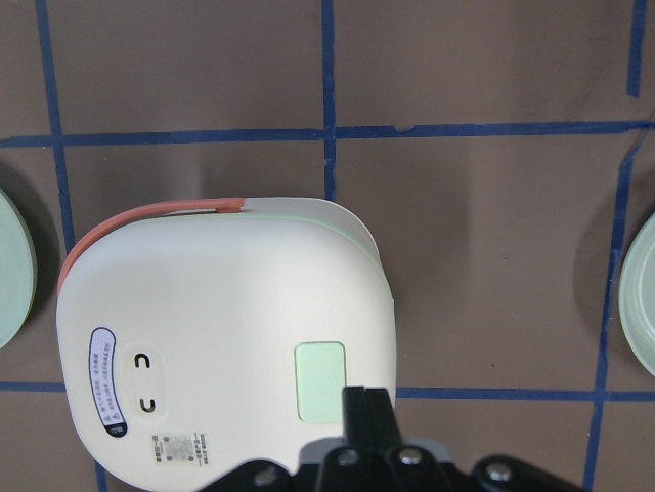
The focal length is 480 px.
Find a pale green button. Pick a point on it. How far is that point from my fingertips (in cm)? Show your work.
Where the fingertips would meet: at (364, 417), depth ≈ 16.0 cm
Pale green button: at (319, 359), depth ≈ 24.0 cm
Forward = object depth - fingertip depth = 24.0 - 16.0 = 8.0 cm
Right of the fingertips ≈ -1.7 cm
Down from the fingertips ≈ -0.1 cm
Distance = sqrt(forward^2 + right^2 + down^2) = sqrt(8.0^2 + (-1.7)^2 + (-0.1)^2) = 8.2 cm
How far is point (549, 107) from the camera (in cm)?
38.4
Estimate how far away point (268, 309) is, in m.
0.236
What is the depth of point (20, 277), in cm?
44.3
